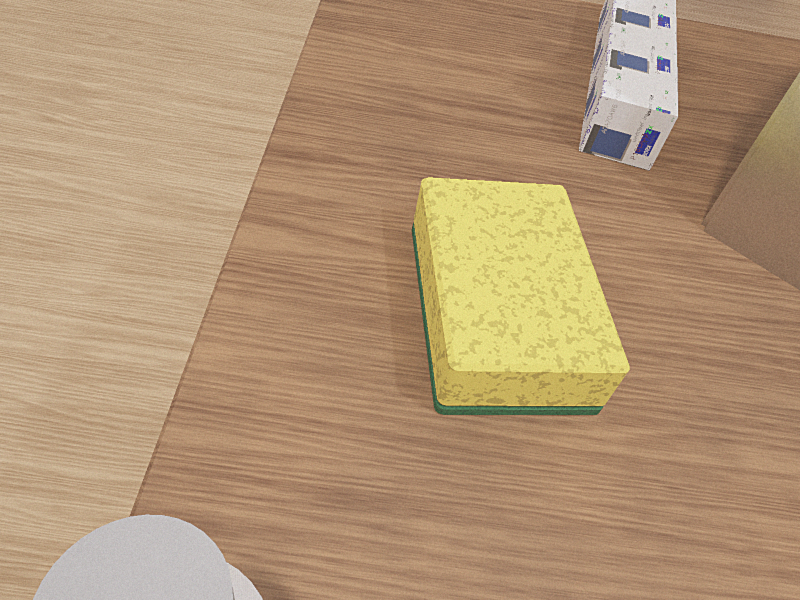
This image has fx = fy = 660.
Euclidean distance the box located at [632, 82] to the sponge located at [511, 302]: 0.192 m
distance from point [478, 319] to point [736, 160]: 0.256 m
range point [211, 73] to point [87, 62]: 0.280 m
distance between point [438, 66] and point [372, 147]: 0.104 m
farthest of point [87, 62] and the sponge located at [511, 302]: point [87, 62]
